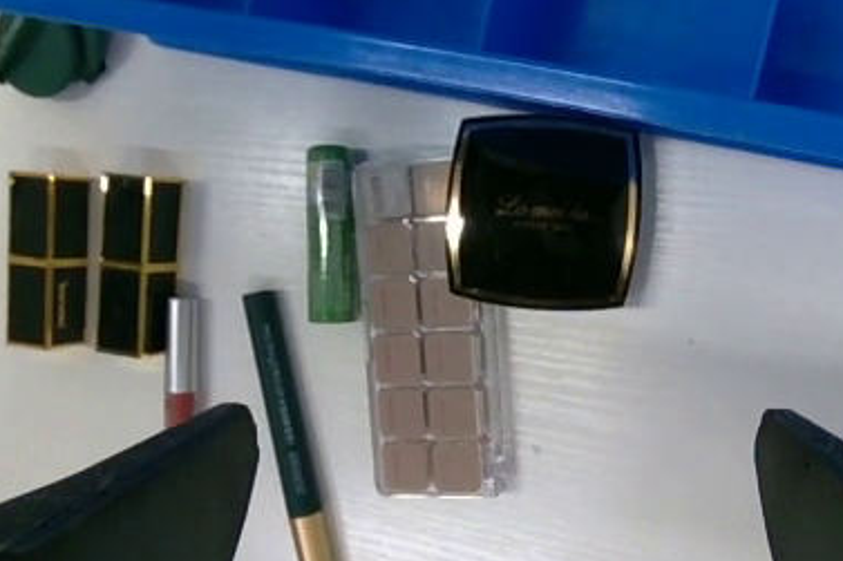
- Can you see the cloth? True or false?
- False
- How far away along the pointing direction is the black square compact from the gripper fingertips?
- 13.9cm
